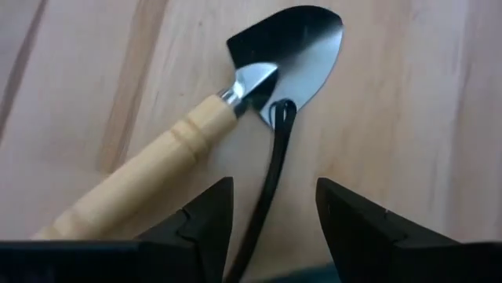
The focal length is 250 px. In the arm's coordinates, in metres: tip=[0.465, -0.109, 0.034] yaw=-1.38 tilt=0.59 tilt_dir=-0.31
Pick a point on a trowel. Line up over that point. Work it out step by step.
Trowel: pixel (197, 134)
Where the gripper would land: (264, 188)
Offset right in the image: about -0.033 m
Offset up in the image: about 0.023 m
Image right, in the arm's axes = (cos(yaw), sin(yaw)) = (cos(-1.38), sin(-1.38)) = (0.190, -0.982)
Image up, in the arm's axes = (-sin(yaw), cos(yaw)) = (0.982, 0.190)
Move = offset right * image right + offset up * image up = -0.033 * (0.190, -0.982) + 0.023 * (0.982, 0.190) = (0.016, 0.037) m
Goal = tip + move = (0.465, -0.109) + (0.016, 0.037) = (0.481, -0.072) m
Distance to move = sqrt(0.016^2 + 0.037^2) = 0.040 m
Lined up before the move (within 0.02 m)? 0.040 >= 0.02, so no
